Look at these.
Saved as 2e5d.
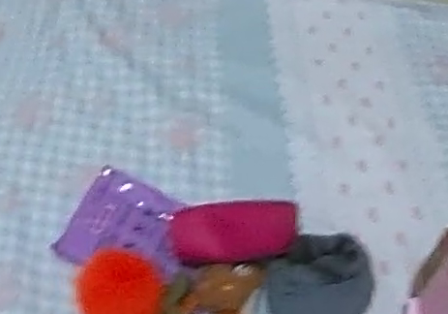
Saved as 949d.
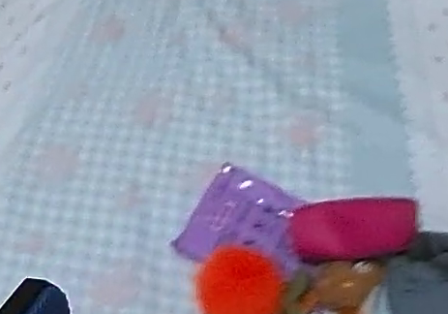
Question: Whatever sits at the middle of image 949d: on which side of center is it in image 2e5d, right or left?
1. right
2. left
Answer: 2. left

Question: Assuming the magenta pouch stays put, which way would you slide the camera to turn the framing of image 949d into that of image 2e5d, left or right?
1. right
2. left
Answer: 1. right

